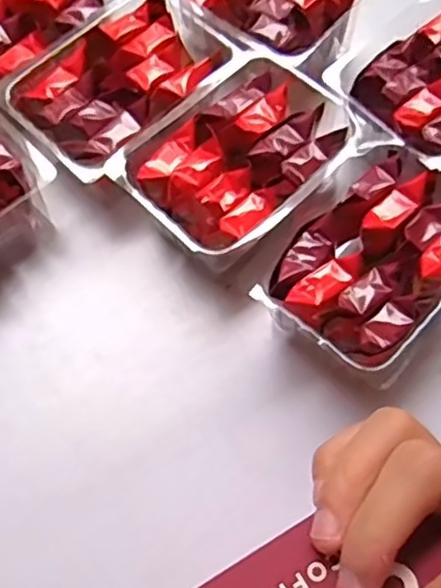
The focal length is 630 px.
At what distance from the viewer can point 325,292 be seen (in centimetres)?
30.8

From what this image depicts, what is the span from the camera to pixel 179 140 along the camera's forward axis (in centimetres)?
35.4

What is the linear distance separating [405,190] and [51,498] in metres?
0.238

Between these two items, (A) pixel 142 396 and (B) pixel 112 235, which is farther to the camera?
(B) pixel 112 235

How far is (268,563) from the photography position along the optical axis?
6.94 inches

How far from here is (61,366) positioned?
34.8 cm

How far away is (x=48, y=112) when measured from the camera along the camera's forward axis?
373mm

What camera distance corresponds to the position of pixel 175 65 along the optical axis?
0.380 metres

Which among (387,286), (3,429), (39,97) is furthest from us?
(39,97)

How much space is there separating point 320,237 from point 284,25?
0.142m

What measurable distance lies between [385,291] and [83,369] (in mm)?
165

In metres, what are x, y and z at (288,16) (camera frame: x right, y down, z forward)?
(0.040, -0.158, 0.386)

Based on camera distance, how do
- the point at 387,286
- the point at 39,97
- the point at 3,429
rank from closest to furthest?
the point at 387,286 → the point at 3,429 → the point at 39,97

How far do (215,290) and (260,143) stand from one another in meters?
0.083

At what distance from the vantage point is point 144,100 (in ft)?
1.176

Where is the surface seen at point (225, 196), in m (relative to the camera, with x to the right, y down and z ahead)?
(0.003, -0.049, 0.337)

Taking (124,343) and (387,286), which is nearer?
(387,286)

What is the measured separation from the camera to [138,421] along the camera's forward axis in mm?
331

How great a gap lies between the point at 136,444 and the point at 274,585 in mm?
165

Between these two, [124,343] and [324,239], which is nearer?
[324,239]

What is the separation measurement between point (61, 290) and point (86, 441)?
0.302 feet

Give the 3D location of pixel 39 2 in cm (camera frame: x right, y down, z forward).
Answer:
(-10.4, -16.7, 39.8)

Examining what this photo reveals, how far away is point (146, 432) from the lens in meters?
0.328
